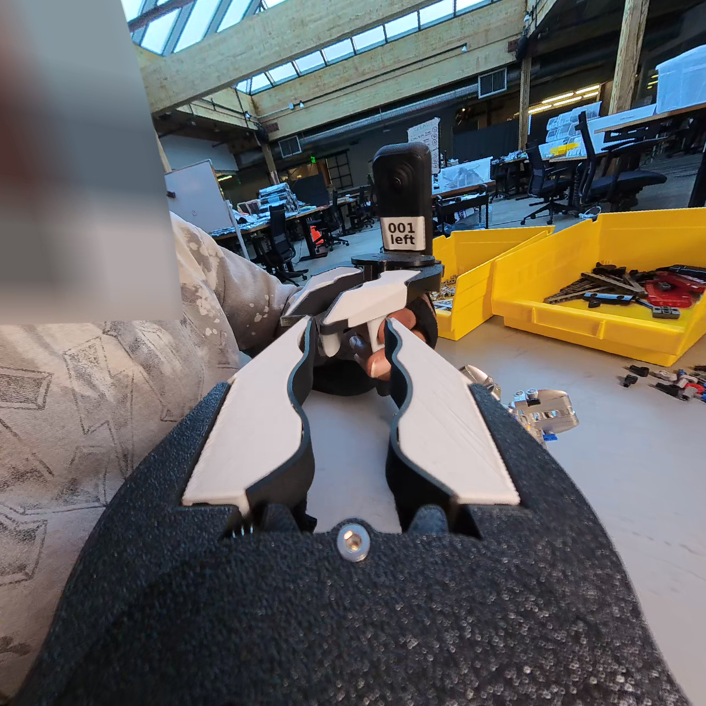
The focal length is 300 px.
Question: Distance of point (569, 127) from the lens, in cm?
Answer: 374.1

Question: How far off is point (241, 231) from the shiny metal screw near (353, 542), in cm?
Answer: 361.1

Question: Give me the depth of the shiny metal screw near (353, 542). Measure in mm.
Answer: 53

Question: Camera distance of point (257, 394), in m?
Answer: 0.090

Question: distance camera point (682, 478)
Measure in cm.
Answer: 21.3

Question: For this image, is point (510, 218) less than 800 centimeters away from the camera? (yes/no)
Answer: yes

